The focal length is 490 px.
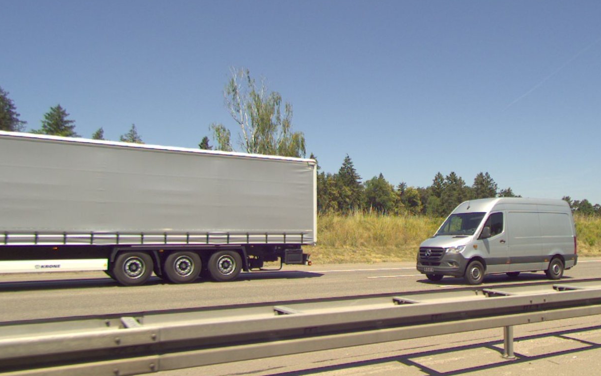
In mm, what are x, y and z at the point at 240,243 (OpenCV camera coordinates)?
(-1925, 1733, 15922)

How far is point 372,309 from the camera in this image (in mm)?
4089

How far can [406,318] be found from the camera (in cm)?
430

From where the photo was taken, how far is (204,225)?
50.4 ft

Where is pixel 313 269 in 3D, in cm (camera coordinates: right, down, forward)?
(50, 301, 1860)

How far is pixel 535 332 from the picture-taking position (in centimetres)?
627

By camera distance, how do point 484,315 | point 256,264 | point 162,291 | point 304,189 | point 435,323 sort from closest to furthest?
point 435,323 → point 484,315 → point 162,291 → point 256,264 → point 304,189

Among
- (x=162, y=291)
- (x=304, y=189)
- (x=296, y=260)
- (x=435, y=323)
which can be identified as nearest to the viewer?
(x=435, y=323)

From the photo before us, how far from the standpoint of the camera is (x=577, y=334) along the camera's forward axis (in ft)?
20.3

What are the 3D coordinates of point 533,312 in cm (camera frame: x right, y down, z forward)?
(250, 128, 499)

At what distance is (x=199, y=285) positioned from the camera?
1316 cm

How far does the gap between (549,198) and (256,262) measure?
9.96 m

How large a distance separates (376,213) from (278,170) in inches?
653

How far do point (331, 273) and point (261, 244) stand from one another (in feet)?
8.57

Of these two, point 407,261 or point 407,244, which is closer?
point 407,261

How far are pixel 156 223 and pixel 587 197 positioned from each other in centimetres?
1466

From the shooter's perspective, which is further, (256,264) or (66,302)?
(256,264)

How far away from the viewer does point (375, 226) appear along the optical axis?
100 feet

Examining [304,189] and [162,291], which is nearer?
[162,291]

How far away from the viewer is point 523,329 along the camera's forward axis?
6.42 m

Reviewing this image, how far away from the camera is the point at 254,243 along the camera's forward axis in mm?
16060

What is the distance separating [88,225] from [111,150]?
213 cm

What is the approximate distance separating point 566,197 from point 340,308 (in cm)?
1511
